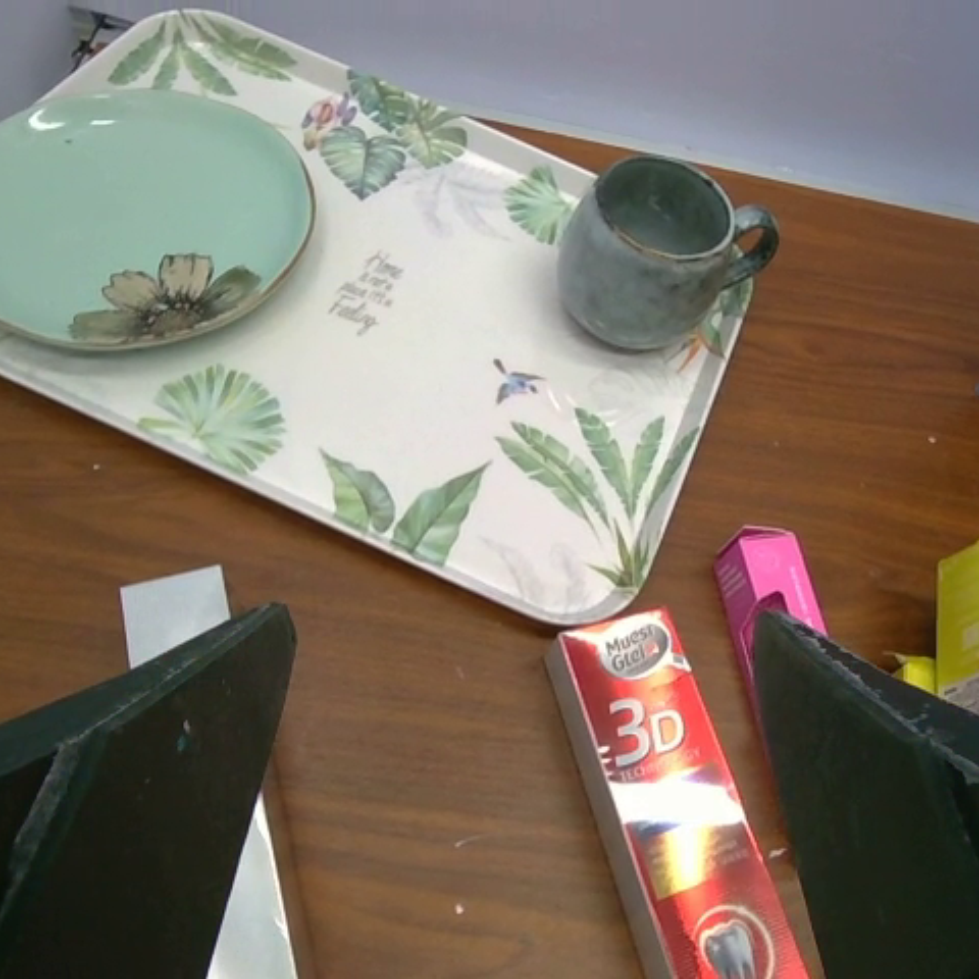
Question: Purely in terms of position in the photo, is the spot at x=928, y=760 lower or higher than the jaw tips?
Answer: Lower.

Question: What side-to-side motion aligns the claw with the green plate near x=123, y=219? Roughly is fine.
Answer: 10 inches left.

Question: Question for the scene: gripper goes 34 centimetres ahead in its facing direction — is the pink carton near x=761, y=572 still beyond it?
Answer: No.

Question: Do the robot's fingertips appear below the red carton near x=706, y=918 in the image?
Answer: No.

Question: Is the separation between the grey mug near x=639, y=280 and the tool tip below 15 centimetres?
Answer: No.

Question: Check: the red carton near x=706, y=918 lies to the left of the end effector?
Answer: No.

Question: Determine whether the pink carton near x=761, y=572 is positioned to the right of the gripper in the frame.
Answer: Yes.

